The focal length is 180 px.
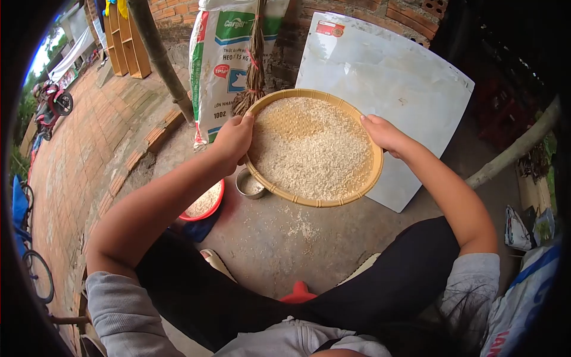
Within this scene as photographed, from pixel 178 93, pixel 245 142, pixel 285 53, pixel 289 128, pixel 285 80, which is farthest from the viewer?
pixel 285 80

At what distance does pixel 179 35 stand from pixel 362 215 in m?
1.692

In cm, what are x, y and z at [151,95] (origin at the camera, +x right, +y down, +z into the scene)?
(-106.1, -62.9, 100.3)

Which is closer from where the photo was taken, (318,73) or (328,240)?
(318,73)

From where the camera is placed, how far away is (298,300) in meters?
0.451

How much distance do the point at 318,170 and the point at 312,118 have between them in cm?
12.5

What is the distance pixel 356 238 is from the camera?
26.24 inches

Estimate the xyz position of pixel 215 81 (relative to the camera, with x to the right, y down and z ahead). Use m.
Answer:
(-0.313, -0.405, 0.648)

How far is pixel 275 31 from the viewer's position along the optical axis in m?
0.553

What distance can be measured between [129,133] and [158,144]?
1.307ft

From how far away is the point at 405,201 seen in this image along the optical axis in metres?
0.648

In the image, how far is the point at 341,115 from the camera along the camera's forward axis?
14.76 inches

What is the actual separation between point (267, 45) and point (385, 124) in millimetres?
574

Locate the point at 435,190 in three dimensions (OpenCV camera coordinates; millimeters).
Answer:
(239, 22, 230)

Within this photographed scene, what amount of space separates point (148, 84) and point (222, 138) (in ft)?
5.175

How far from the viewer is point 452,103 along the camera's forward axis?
15.39 inches

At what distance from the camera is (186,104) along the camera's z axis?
74.9 cm

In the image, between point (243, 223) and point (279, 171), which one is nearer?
point (279, 171)

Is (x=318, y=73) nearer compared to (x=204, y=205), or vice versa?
(x=318, y=73)

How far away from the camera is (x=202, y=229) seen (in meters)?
0.657

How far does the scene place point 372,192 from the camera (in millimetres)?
714

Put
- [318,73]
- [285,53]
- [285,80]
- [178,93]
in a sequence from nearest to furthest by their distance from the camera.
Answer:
[318,73] → [178,93] → [285,53] → [285,80]

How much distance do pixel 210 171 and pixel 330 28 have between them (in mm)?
603
